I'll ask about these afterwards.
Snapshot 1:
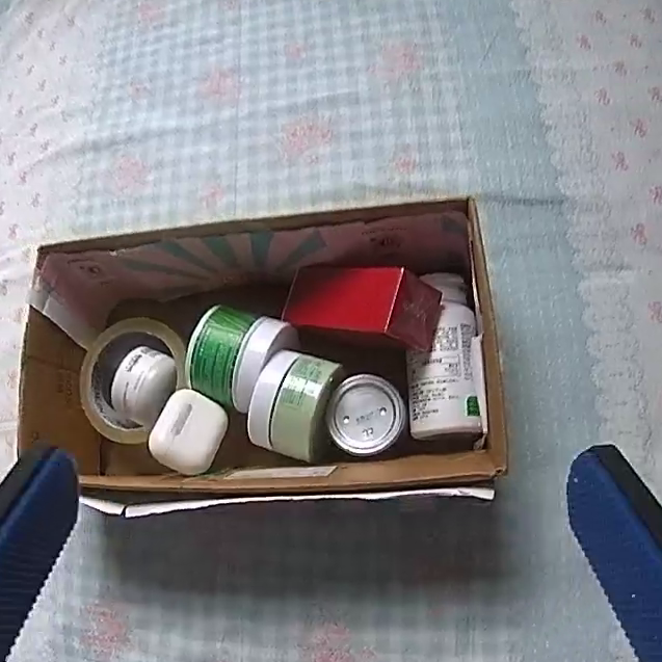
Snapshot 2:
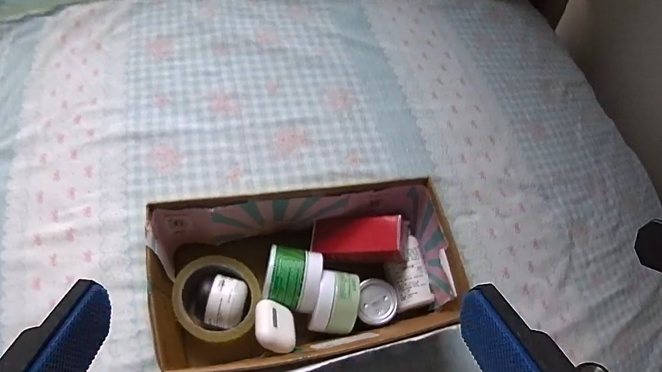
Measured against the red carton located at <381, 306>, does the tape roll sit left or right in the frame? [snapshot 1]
left
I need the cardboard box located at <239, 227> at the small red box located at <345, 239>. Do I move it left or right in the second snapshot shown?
right
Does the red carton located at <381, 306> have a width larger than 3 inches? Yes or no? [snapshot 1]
no
